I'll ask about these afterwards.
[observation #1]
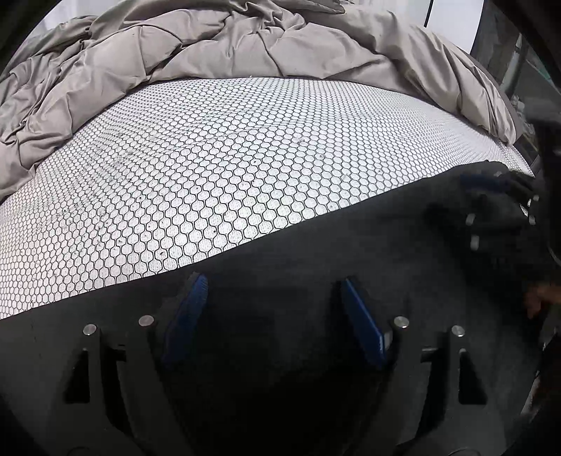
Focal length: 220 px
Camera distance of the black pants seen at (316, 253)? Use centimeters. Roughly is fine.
15 cm
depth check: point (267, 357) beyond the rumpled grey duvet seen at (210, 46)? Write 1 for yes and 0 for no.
0
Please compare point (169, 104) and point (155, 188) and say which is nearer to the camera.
Point (155, 188)
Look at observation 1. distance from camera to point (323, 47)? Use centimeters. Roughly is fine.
33 cm
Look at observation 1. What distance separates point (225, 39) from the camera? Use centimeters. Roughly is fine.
32 cm
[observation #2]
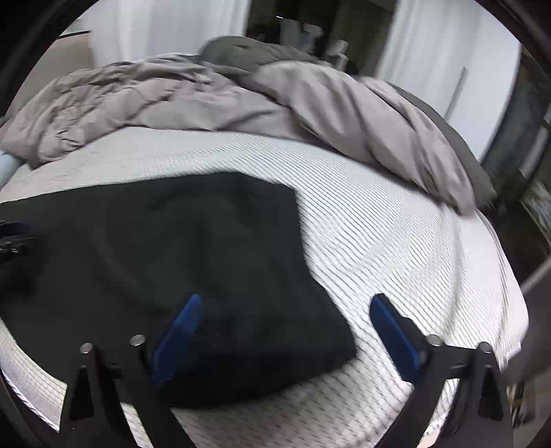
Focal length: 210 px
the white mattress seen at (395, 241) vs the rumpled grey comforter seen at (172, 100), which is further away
The rumpled grey comforter
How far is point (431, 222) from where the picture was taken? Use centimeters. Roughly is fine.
37 cm
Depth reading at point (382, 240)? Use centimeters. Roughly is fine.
31 cm
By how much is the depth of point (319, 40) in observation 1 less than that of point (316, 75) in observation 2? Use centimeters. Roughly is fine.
11 cm
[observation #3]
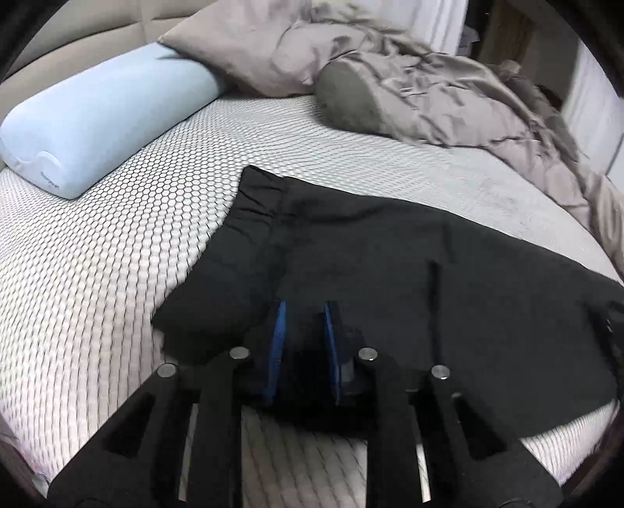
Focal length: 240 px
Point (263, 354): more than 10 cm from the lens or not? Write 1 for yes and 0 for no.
0
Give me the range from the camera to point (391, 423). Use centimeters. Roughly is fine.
4 cm
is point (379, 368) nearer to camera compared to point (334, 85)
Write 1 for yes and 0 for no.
1
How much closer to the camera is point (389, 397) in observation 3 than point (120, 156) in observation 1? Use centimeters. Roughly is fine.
14 cm
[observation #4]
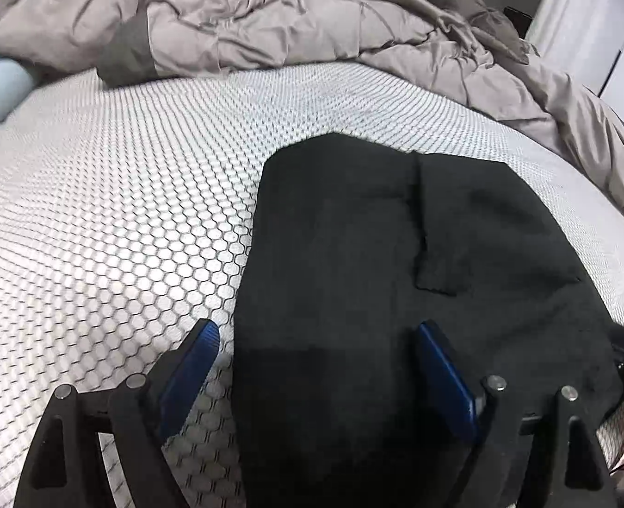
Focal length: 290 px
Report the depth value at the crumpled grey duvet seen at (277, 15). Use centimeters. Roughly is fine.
41 cm
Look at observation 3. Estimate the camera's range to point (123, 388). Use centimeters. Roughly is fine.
9 cm
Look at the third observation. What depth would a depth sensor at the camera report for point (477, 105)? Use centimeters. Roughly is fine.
46 cm
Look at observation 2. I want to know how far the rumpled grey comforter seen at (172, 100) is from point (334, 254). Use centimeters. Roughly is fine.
67 cm
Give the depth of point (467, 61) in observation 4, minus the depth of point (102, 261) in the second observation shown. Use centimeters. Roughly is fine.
30 cm
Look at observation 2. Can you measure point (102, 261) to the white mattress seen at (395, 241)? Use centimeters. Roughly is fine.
41 cm
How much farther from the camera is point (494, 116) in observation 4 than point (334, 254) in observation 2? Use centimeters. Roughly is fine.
19 cm
